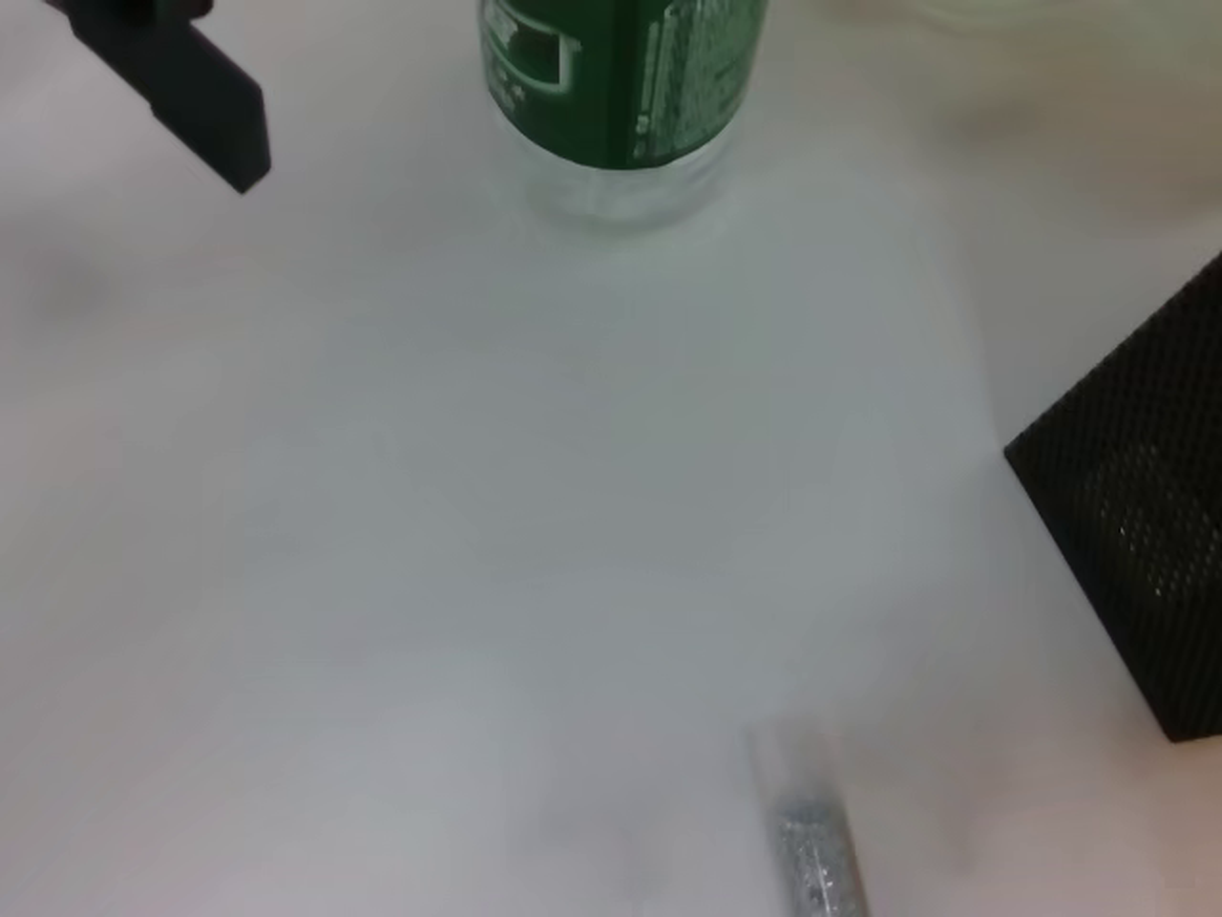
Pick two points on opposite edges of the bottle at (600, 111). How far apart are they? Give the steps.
True size ~ 5.0 cm
Edge pixels: (499, 111), (736, 111)
Apparent size = 736 - 499 = 237 px
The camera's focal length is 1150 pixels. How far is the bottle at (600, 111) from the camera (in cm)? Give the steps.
Distance = focal length * true size / apparent size = 1150 * 5.0 / 237 = 24.3 cm
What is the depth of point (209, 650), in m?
0.24
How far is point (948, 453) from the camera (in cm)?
26.3
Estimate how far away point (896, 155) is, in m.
0.29
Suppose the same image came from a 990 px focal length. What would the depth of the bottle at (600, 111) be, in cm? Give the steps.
Distance = focal length * true size / apparent size = 990 * 5.0 / 237 = 20.9 cm
